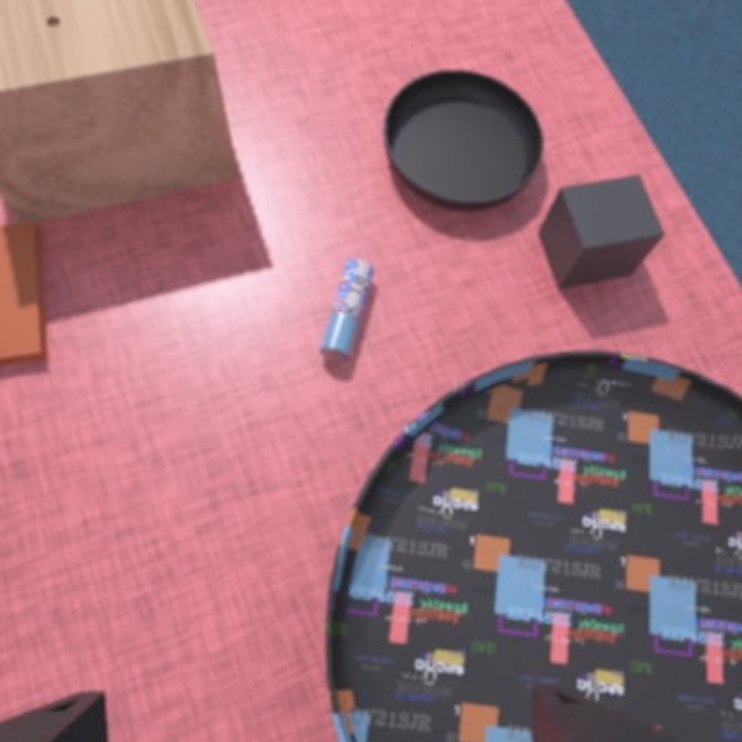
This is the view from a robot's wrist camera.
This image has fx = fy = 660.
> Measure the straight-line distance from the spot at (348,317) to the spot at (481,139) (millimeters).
139
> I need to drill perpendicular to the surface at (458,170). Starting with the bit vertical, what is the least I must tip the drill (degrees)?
0
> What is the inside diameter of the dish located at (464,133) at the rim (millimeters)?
84
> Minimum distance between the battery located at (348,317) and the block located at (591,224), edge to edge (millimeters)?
93
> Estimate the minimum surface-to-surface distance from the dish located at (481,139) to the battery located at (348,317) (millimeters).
49
